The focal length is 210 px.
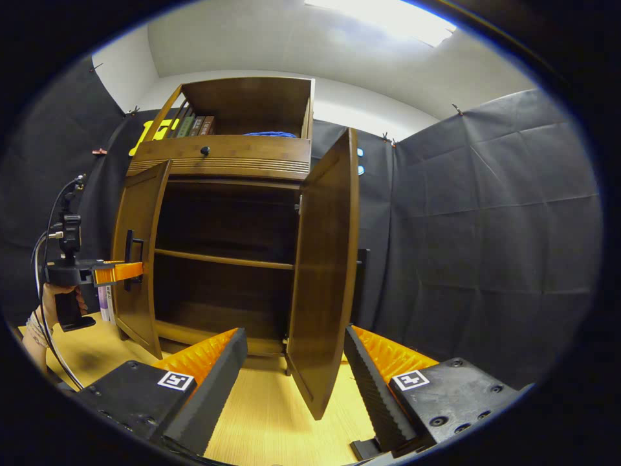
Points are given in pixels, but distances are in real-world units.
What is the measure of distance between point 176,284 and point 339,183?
875 millimetres

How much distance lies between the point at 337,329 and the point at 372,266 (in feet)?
3.34

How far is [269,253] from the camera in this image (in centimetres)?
82.3

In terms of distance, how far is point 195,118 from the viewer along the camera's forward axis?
2.398 ft

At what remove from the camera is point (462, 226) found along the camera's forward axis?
2.397ft

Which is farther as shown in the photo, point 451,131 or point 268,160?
point 451,131

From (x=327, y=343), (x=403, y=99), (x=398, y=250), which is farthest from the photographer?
(x=403, y=99)

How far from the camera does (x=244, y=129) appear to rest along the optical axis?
2.955ft

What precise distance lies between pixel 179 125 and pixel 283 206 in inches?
26.16

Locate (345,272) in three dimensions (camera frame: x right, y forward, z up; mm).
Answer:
(40, 231, -51)

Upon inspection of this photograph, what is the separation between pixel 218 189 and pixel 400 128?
163.8 cm

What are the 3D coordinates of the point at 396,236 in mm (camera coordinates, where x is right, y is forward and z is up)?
(504, 1143, -21)

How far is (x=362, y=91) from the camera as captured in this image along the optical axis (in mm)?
1596

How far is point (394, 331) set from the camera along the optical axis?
99.5cm

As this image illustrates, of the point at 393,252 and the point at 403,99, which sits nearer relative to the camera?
the point at 393,252

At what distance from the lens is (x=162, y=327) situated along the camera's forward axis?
1.580 ft

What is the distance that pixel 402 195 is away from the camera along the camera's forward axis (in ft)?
3.77
